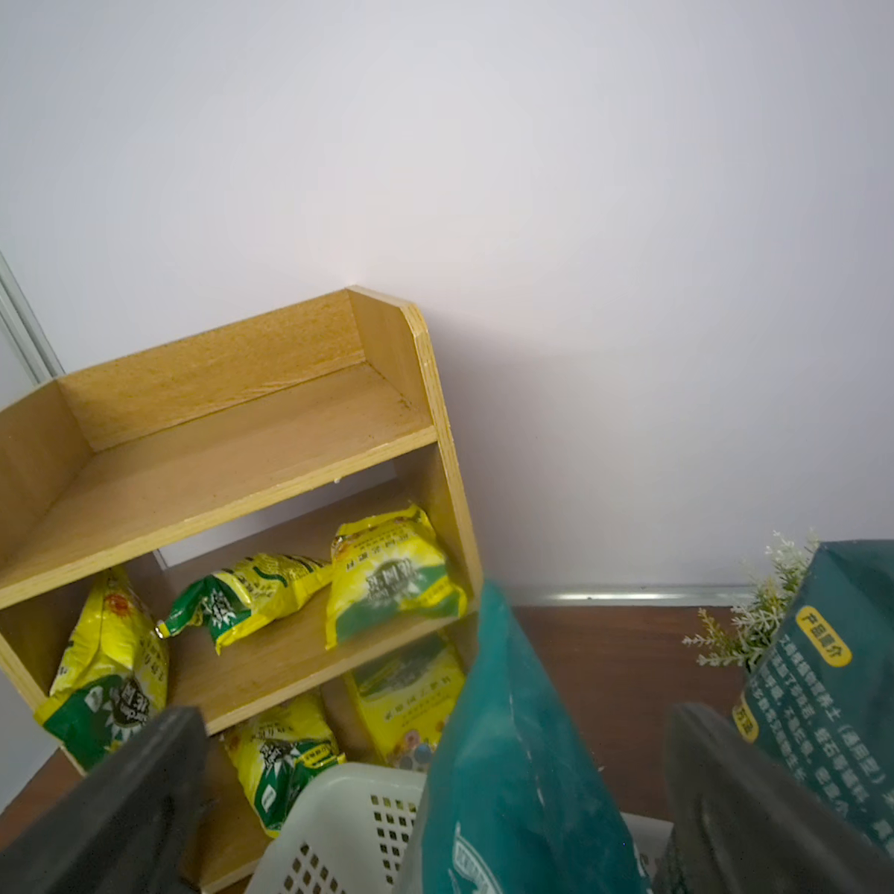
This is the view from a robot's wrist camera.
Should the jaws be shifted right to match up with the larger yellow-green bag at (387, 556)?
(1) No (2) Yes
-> (1) No
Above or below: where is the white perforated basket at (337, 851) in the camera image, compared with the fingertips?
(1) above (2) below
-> (2) below
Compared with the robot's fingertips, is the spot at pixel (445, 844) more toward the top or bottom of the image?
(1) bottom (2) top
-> (1) bottom
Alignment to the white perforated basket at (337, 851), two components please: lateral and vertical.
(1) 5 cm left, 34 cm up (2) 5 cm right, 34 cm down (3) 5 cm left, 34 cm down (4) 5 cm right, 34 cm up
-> (3) 5 cm left, 34 cm down
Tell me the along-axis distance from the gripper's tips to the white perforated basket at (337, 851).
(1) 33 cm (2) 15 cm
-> (2) 15 cm
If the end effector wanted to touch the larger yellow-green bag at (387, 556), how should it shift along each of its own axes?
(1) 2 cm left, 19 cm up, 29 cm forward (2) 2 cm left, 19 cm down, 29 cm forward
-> (2) 2 cm left, 19 cm down, 29 cm forward
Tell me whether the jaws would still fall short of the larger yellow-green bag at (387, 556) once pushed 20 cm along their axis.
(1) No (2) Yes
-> (2) Yes
